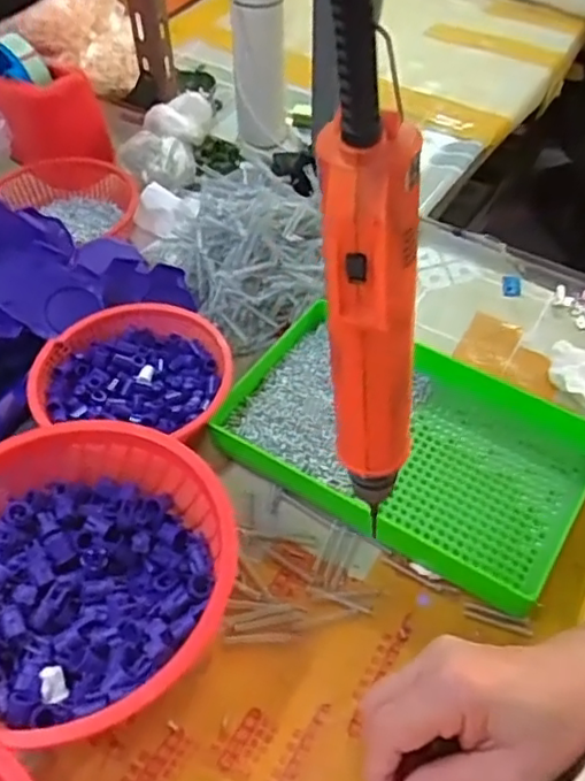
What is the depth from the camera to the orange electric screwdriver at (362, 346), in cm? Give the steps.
Edge pixels: (375, 143), (372, 531)
Actual size across the view ~ 14.7 cm
Size in pixels = sqrt((375 - 372)**2 + (531 - 143)**2) = 388 px
Focal length ~ 720 px
Depth = focal length * actual size / size in pixels = 720 * 14.7 / 388 = 27.3 cm
